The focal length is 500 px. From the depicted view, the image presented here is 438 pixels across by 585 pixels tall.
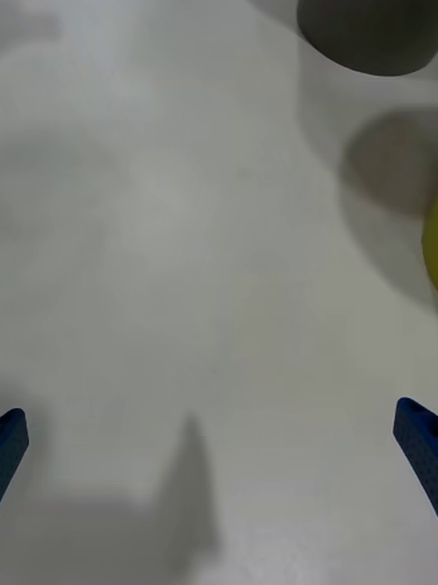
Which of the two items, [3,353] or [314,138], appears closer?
[3,353]

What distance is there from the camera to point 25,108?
0.399m

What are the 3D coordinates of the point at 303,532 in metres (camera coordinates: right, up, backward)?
(0.051, -0.145, -0.304)

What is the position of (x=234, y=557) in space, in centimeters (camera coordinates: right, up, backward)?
(0.9, -15.4, -29.0)

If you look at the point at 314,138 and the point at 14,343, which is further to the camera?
the point at 314,138

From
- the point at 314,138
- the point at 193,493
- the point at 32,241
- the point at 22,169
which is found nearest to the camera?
the point at 193,493

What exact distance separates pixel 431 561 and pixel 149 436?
18.9cm

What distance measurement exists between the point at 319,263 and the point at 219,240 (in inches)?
3.17

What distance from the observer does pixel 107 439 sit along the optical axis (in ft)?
0.997

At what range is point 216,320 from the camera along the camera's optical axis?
1.156 ft

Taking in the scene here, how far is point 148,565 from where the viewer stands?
0.280 m

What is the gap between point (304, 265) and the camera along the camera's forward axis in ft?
1.263

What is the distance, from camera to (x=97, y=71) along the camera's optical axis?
431mm

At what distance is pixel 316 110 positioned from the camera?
1.497ft

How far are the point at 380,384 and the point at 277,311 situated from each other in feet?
0.290

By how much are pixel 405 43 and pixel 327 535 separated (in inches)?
16.55

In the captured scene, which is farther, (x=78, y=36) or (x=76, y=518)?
(x=78, y=36)

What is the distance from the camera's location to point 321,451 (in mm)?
326

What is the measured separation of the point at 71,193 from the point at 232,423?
206 mm

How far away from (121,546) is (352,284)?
0.240 m

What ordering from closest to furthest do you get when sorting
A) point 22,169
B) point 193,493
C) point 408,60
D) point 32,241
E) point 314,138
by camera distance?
point 193,493, point 32,241, point 22,169, point 314,138, point 408,60

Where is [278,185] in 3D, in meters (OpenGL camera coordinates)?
(0.049, 0.090, -0.414)

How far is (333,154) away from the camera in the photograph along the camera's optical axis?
1.433 ft
